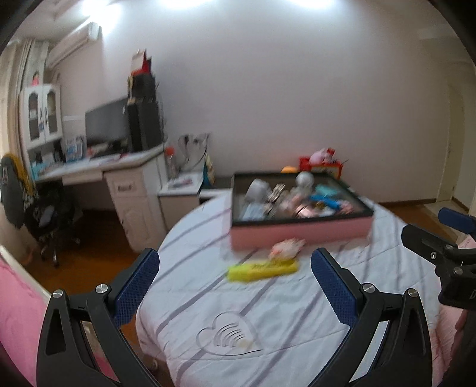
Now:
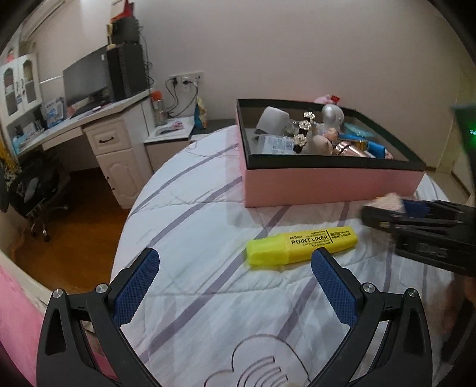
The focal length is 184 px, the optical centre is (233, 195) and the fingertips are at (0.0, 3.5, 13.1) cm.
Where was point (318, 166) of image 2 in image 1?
[281, 223]
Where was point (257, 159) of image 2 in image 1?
[237, 223]
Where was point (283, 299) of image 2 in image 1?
[246, 295]
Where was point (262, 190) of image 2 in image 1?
[241, 239]
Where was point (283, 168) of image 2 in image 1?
[256, 226]
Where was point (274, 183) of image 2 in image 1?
[249, 236]
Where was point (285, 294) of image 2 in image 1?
[247, 293]
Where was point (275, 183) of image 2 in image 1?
[250, 236]
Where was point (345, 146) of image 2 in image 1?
[301, 209]
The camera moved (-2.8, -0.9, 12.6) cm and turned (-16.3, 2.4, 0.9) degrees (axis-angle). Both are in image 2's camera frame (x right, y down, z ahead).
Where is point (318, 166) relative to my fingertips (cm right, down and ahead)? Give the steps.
Match in image 1: (281, 223)
Lens distortion: too large to triangulate
Depth by eye ≈ 15.6 cm
Right of the camera ≈ 7.9 cm
Down from the camera ≈ -2.7 cm
Offset = (right, down, depth) - fingertips = (7.9, -2.7, 15.6) - (0.0, 3.5, 13.1) = (7.9, -6.2, 2.5) cm
Would closing now pinch that exact spot? no
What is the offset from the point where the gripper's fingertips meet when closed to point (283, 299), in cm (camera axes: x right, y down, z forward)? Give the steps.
Match in image 1: (246, 295)
Lens distortion: large, but it mostly cancels out here
With the camera's turn undone = (246, 295) rotated by (16.3, -2.4, -0.9) degrees = (238, 235)
Parallax in y = 235 - 299 = -64 px
Pixels from centre = 235 - 195 = 40 px
Depth = (focal length * move down - pixels from centre * move ahead) / parallax = (184 * (-0.9) - 40 * 12.6) / (-64) = (-165.6 - 504) / (-64) = -669.6 / (-64) = 10.5 cm
Right of the camera ≈ 3.4 cm
Down from the camera ≈ 6.9 cm
Offset = (right, down, depth) - fingertips = (3.4, 6.9, 10.5) - (0.0, 3.5, 13.1) = (3.4, 3.4, -2.6) cm
Would closing now pinch that exact spot? no
